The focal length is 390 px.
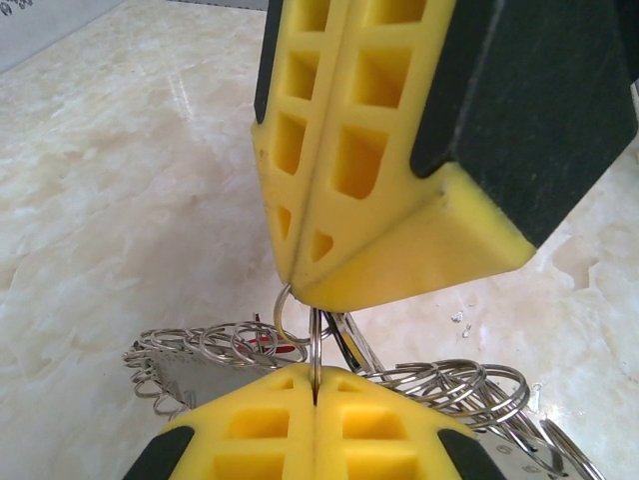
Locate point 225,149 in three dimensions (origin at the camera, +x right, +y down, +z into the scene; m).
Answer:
(-0.081, -0.087, 0.363)

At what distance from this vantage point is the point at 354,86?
5.9 centimetres

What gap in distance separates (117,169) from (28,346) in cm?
17.0

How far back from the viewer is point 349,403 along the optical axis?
7.3cm

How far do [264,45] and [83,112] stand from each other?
41.7 cm

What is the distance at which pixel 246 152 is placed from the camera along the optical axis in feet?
1.178

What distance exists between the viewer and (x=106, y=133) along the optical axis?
1.266ft

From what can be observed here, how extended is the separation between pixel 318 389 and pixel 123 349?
7.94 inches

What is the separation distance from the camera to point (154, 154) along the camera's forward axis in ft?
1.188

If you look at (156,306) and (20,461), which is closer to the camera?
(20,461)

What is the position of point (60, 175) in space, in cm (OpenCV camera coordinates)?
(-22.6, -6.0, 34.8)

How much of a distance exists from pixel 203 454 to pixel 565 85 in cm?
7.2

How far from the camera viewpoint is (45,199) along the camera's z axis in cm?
32.8

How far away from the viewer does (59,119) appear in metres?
0.406

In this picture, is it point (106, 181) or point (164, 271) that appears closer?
point (164, 271)

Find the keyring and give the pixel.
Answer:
[469,385]

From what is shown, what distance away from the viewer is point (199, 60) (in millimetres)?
481

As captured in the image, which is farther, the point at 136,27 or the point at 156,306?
the point at 136,27
